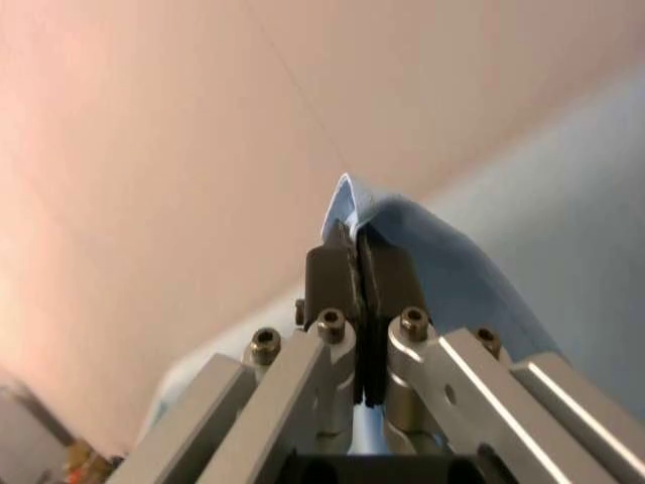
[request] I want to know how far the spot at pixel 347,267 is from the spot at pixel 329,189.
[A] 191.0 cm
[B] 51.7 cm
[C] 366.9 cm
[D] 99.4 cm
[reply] B
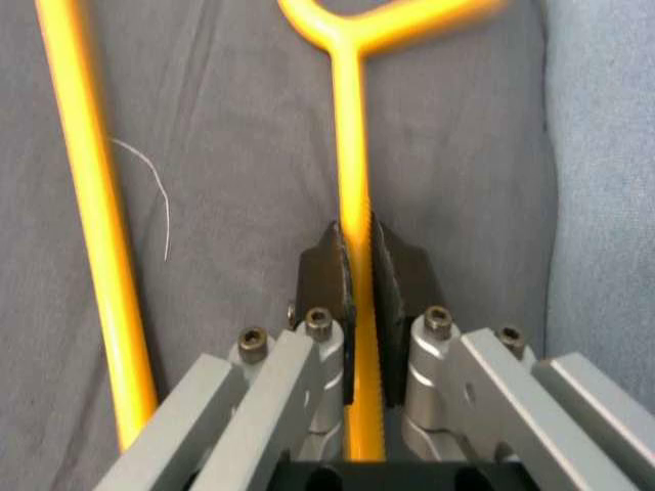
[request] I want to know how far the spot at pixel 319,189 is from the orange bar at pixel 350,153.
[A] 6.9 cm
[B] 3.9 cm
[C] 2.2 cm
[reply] C
